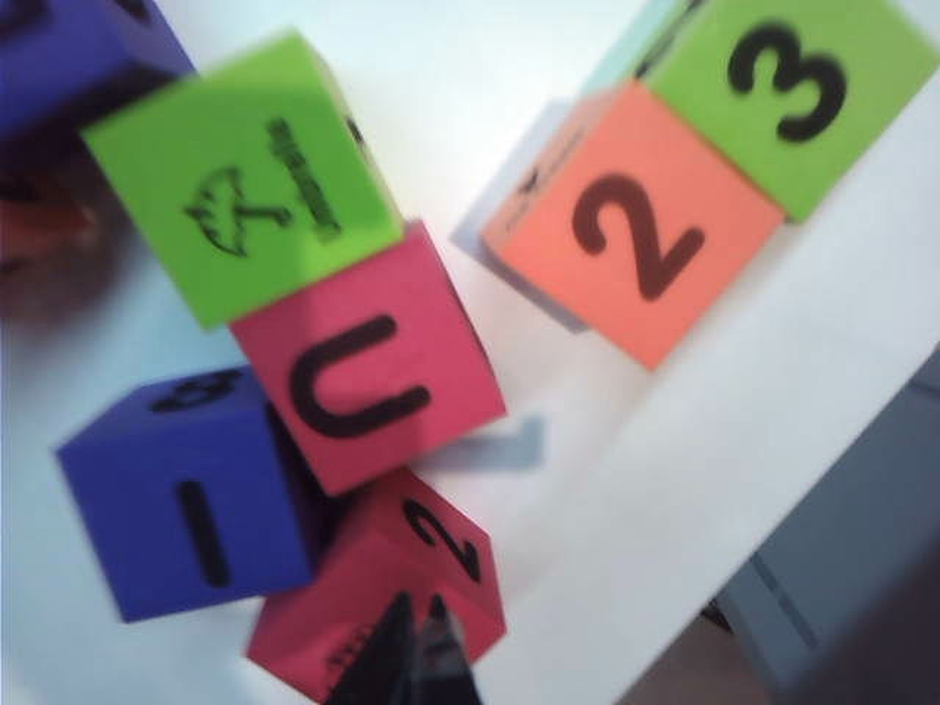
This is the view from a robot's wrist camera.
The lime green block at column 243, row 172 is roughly 5.3 centimeters across.
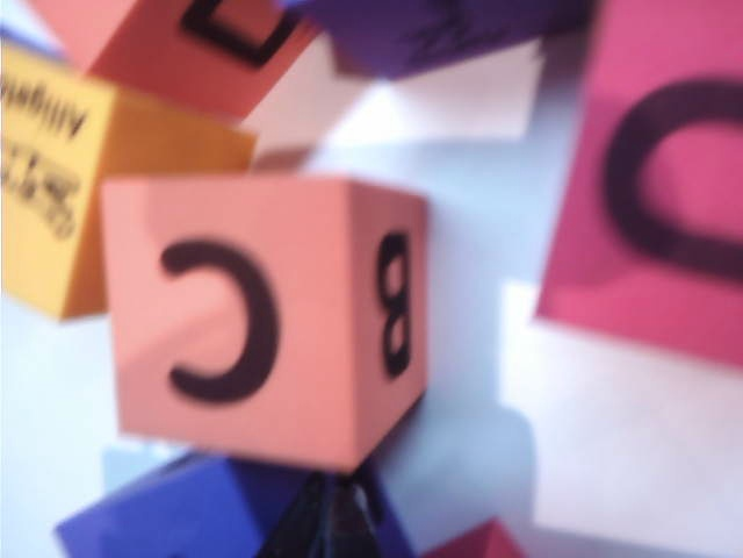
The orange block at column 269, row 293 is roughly 6.7 centimeters across.
